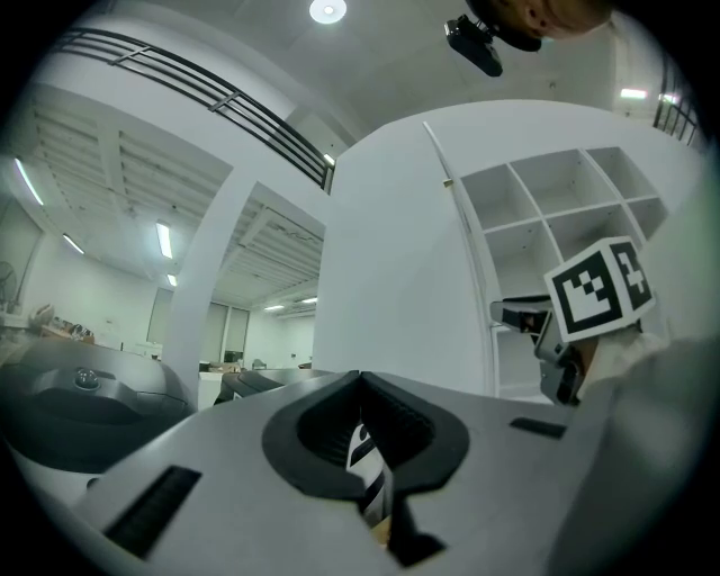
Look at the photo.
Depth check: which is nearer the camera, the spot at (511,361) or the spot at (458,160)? the spot at (511,361)
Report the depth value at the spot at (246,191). 102.6 centimeters
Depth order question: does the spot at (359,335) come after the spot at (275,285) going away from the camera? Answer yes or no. no
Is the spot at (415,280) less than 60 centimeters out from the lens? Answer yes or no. no
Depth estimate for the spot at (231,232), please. 92.9 centimeters
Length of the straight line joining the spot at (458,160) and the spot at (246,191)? 155.8 centimeters
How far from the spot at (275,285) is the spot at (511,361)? 431.3 centimeters
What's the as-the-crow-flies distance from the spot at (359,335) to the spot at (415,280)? 48.4 centimeters
